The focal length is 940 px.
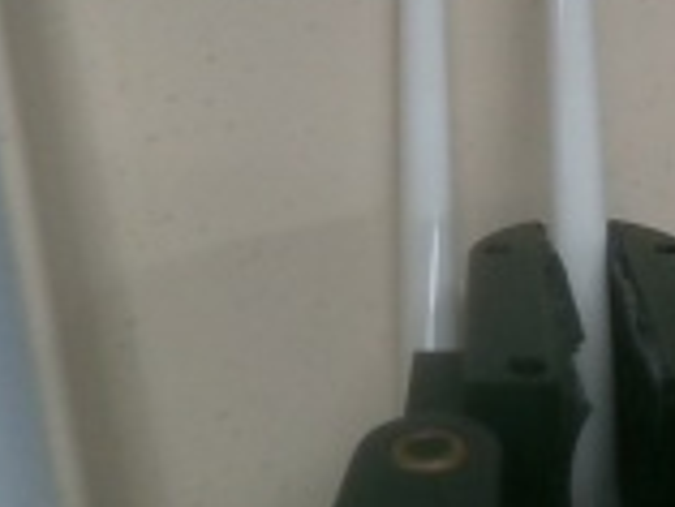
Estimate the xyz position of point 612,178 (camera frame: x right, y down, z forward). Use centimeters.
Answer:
(3.5, -1.0, 11.6)

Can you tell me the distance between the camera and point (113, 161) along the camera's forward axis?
113 mm

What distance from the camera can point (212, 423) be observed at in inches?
4.21

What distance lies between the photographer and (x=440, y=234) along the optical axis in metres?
0.113

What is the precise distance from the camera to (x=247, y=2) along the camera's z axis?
4.81 inches

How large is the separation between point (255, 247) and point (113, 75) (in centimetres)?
2.7

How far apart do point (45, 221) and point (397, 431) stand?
0.056 metres

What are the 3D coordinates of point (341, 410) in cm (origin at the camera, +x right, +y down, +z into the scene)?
(0.1, 1.8, 10.9)

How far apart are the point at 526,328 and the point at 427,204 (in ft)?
0.122

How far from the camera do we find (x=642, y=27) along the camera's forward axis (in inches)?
5.04

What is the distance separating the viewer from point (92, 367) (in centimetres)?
10.8

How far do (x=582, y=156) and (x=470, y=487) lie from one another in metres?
0.056

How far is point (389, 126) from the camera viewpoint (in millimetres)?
120

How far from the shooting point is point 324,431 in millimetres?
108

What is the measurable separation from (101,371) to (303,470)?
25mm

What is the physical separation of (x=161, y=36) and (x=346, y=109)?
0.95 inches

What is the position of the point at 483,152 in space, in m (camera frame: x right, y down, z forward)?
(0.019, -0.013, 0.117)

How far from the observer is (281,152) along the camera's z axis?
0.384 feet
